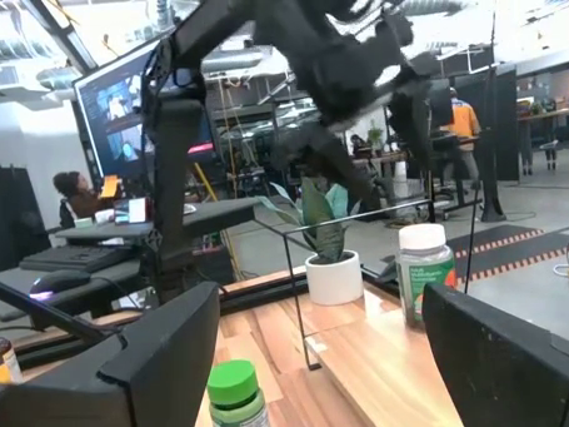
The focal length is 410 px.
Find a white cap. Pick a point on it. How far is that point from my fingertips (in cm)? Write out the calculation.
Where the fingertips would meet: pixel (327, 297), depth ≈ 10.9 cm
White cap: pixel (422, 237), depth ≈ 44.6 cm
Forward = object depth - fingertip depth = 44.6 - 10.9 = 33.7 cm
Right of the fingertips ≈ 13.6 cm
Down from the fingertips ≈ -0.9 cm
Total distance = √(forward² + right² + down²) = √(33.7² + 13.6² + (-0.9)²) = 36.4 cm
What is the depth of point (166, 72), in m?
0.539
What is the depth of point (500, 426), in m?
0.075
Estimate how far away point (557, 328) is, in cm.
199.7
